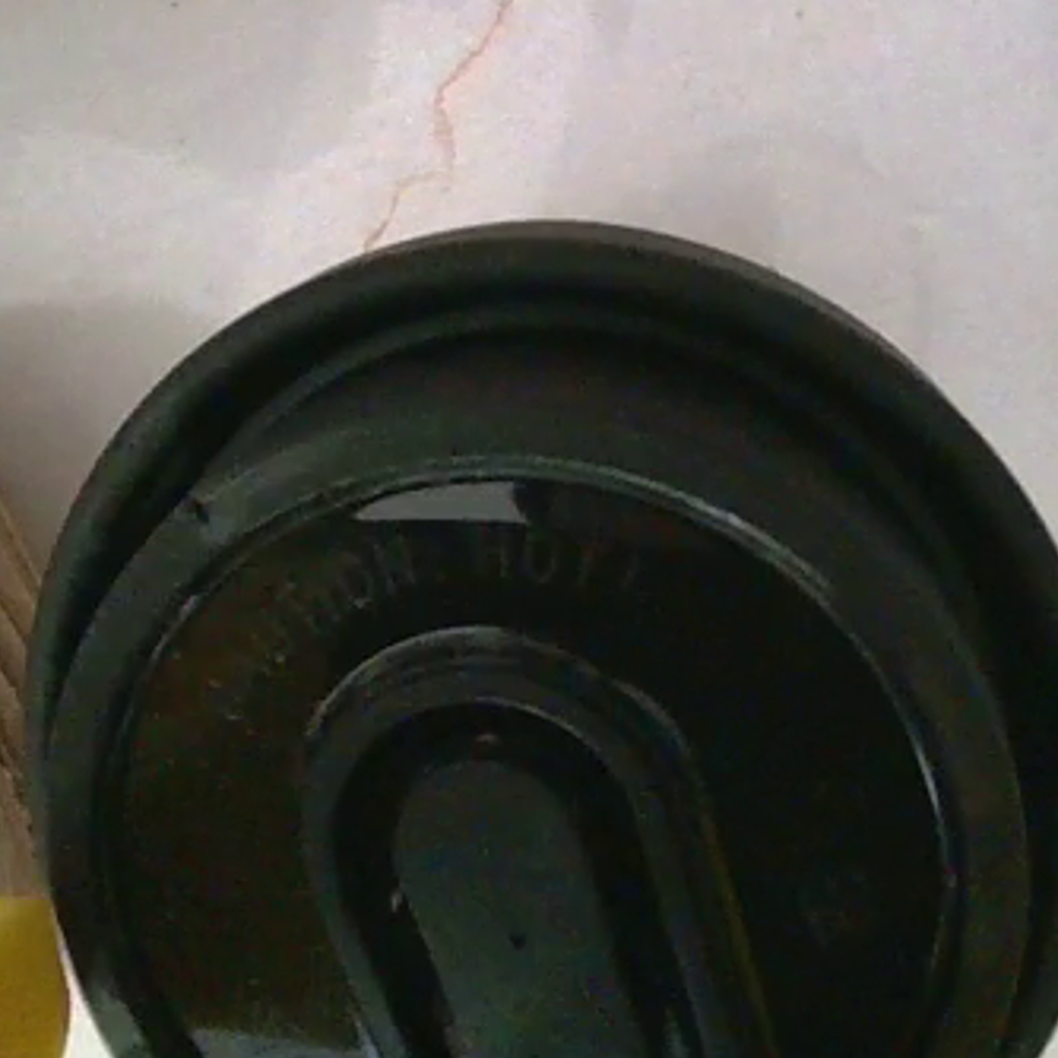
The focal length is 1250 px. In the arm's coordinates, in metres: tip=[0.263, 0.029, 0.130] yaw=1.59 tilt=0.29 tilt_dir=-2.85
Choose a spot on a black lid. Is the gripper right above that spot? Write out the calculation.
Black lid: pixel (565, 711)
Going straight down, the gripper lands at: (575, 964)
Error right in the image ≈ -0.001 m
Error up in the image ≈ 0.023 m
Image right, in the arm's axes = (cos(yaw), sin(yaw)) = (cos(1.59), sin(1.59)) = (-0.019, 1.000)
Image up, in the arm's axes = (-sin(yaw), cos(yaw)) = (-1.000, -0.019)
Move = error right × image right + error up × image up = -0.001 × (-0.019, 1.000) + 0.023 × (-1.000, -0.019) = (-0.023, -0.001) m
Target = tip + move = (0.263, 0.029) + (-0.023, -0.001) = (0.240, 0.028) m
Distance to move = √((-0.023)² + (-0.001)²) = 0.023 m
Lined up (within 0.02 m)? 0.023 ≥ 0.02, so no
